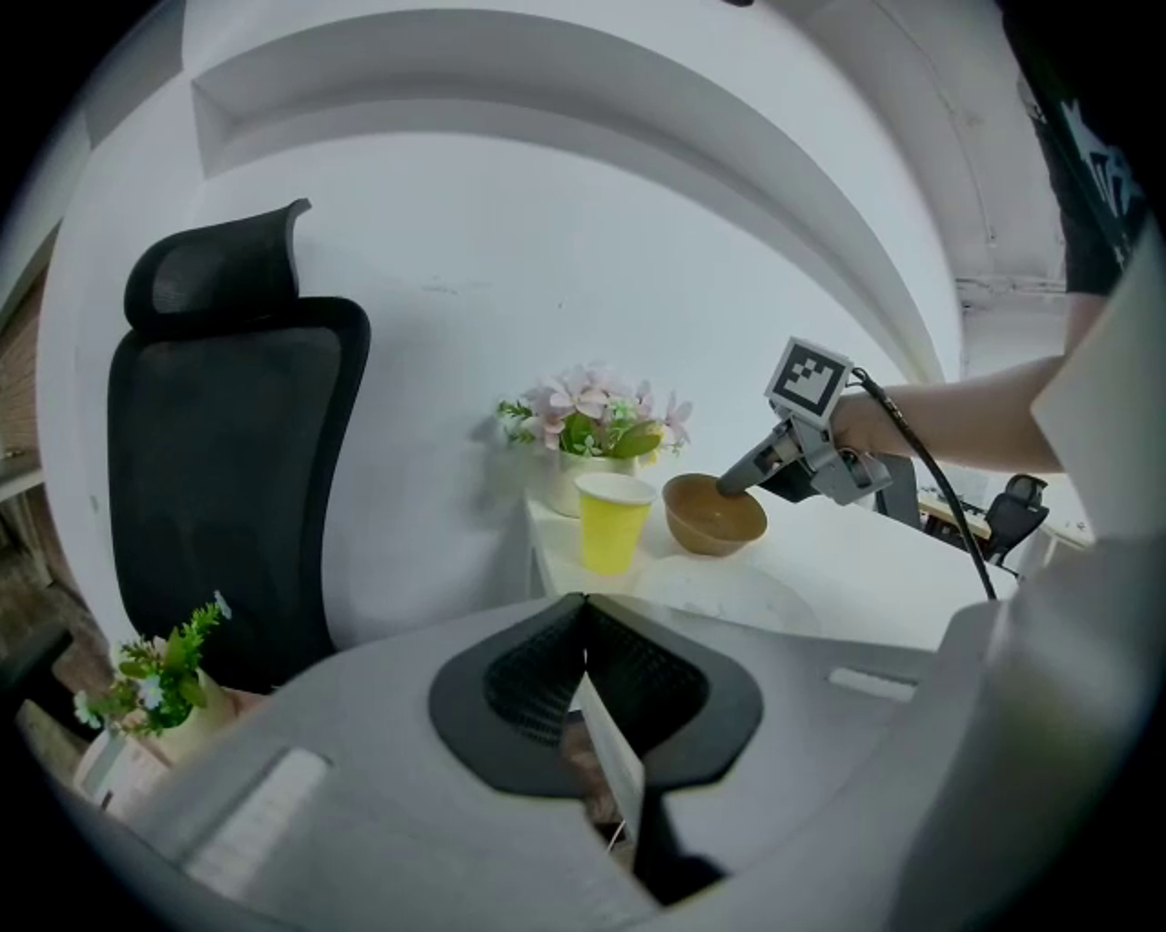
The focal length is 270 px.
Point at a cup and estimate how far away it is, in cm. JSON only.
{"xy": [614, 523], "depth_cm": 22.2}
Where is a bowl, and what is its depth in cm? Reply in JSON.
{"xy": [711, 519], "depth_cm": 30.4}
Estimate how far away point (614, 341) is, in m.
0.420
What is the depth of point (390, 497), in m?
0.365
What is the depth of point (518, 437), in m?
0.377
